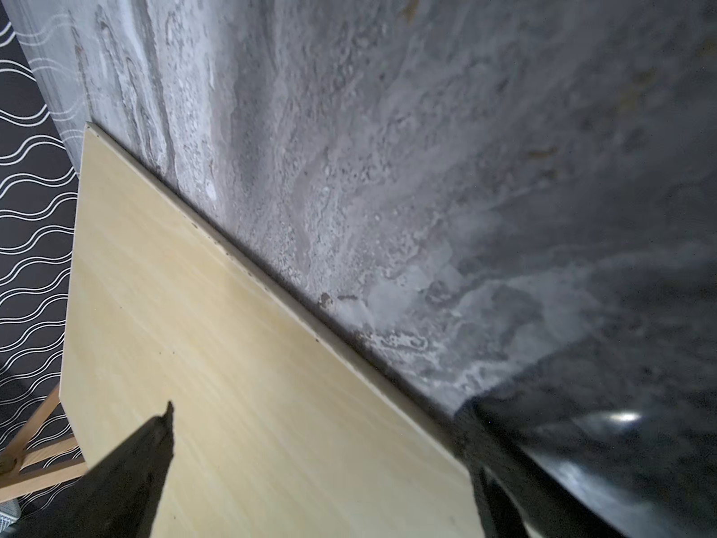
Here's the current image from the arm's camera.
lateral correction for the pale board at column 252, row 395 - left
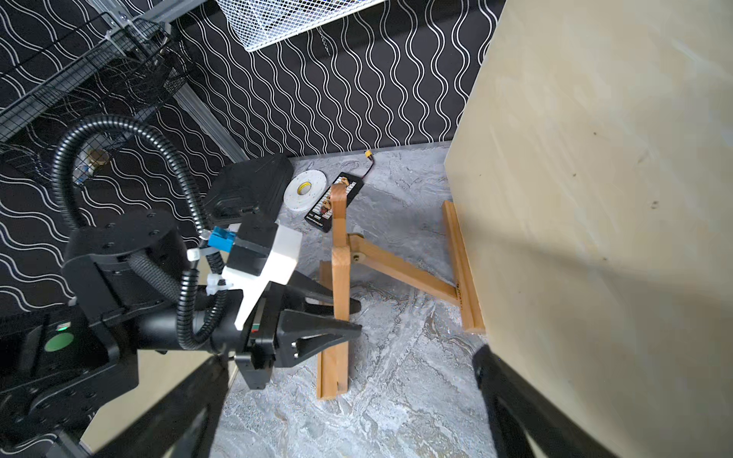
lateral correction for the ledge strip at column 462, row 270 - right
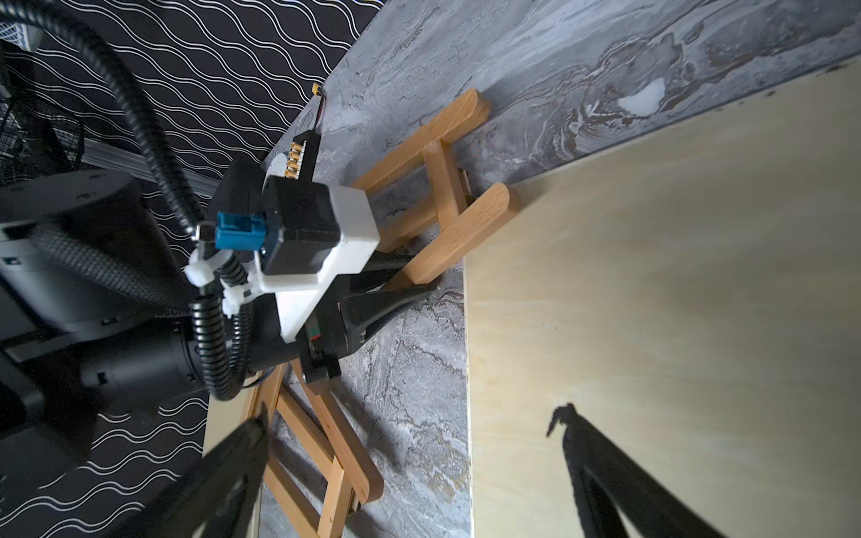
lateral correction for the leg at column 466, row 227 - right
